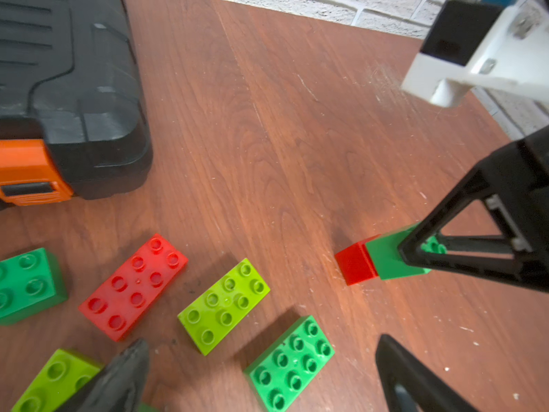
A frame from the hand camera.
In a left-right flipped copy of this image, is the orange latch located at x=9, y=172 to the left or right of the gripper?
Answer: right
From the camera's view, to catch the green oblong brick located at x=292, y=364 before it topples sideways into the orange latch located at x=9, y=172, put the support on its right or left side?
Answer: left
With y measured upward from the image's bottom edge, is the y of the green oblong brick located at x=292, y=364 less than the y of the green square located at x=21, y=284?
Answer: yes
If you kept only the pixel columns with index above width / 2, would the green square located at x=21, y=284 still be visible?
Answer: no
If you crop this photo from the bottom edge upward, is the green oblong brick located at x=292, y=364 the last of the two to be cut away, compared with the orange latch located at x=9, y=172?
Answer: no
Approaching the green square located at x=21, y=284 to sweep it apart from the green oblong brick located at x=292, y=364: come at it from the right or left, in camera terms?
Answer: right
